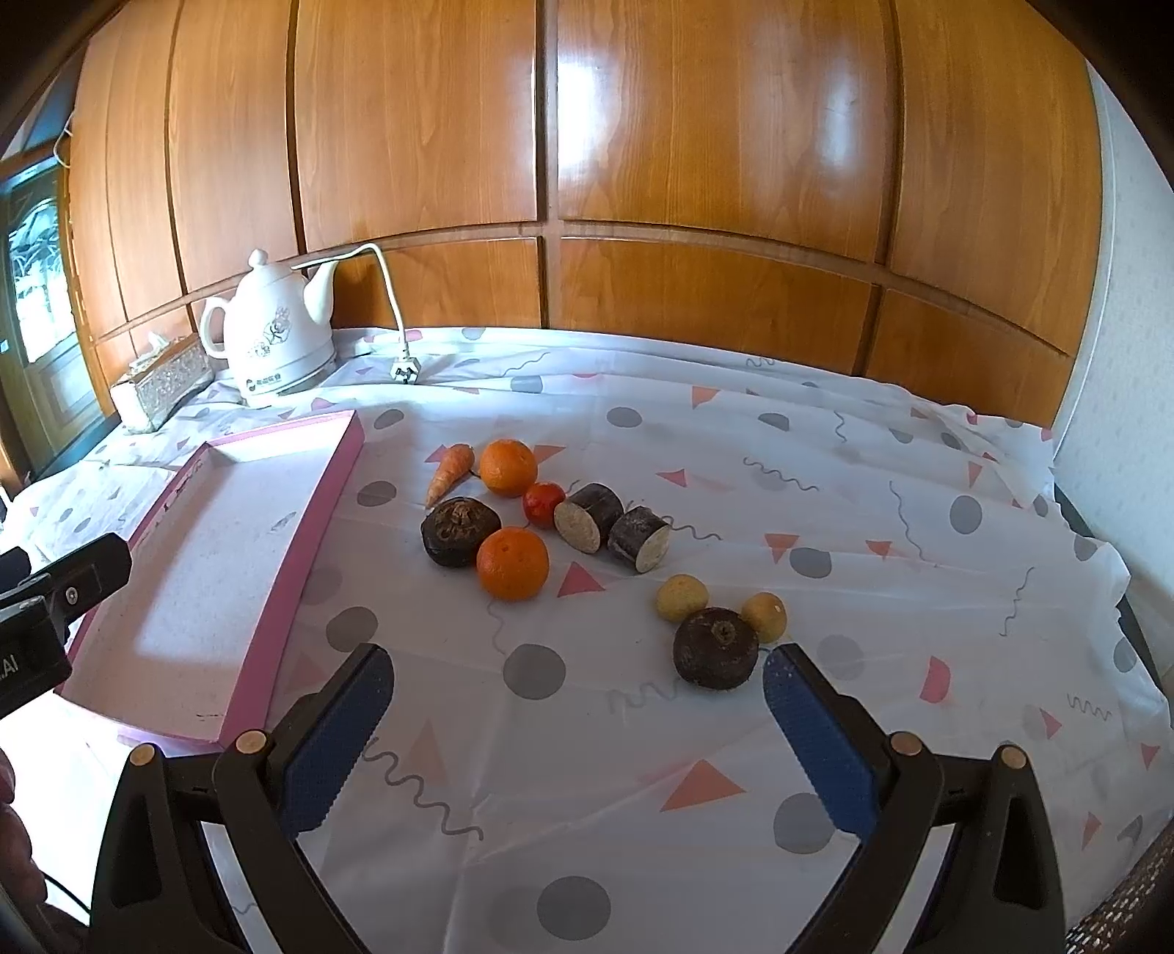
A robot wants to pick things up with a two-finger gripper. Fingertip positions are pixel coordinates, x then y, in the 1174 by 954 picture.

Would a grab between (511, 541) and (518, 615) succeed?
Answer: Yes

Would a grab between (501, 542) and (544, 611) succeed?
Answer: Yes

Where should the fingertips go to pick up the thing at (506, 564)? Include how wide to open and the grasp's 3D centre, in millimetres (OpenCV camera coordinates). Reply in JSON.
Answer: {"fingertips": [[466, 597], [566, 573]], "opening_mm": 56, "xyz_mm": [-32, 39, 239]}

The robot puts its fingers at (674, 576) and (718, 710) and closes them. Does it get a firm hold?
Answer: Yes

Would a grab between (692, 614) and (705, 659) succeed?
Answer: No

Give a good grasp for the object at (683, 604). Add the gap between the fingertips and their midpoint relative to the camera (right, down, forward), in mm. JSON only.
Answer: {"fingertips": [[675, 699], [725, 592]], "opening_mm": 75, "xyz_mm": [64, 65, 215]}

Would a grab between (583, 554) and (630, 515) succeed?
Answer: Yes

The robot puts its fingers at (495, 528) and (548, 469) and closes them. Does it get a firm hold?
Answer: No

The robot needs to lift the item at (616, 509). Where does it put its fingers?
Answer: [[566, 564], [627, 500]]

